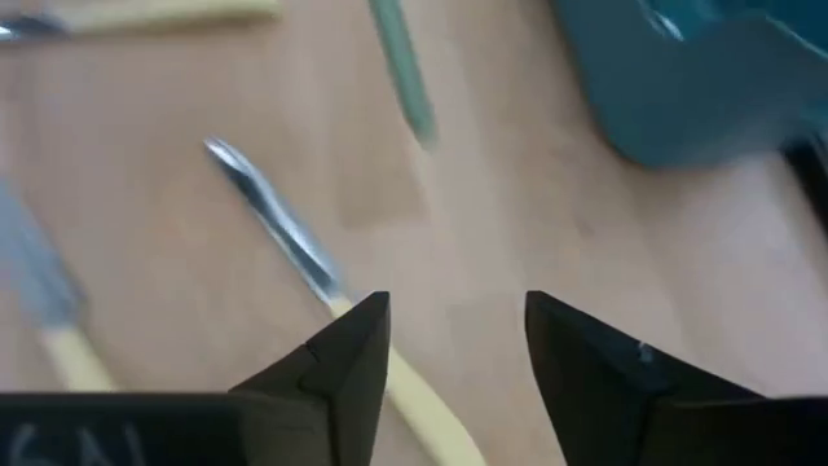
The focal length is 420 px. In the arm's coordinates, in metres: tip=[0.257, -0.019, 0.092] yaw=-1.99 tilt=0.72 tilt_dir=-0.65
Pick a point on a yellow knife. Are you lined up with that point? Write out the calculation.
Yellow knife: at (291, 253)
Spot straight below the gripper: (394, 341)
Gap right in the picture ≈ -0.052 m
Gap up in the picture ≈ 0.041 m
Picture right, in the arm's axes = (cos(yaw), sin(yaw)) = (cos(-1.99), sin(-1.99)) = (-0.407, -0.913)
Picture up, in the arm's axes = (-sin(yaw), cos(yaw)) = (0.913, -0.407)
Move = gap right × picture right + gap up × picture up = -0.052 × (-0.407, -0.913) + 0.041 × (0.913, -0.407) = (0.059, 0.031) m
Goal = tip + move = (0.257, -0.019) + (0.059, 0.031) = (0.316, 0.012) m
Distance to move = √(0.059² + 0.031²) = 0.067 m
Lined up (within 0.02 m)? 0.067 ≥ 0.02, so no
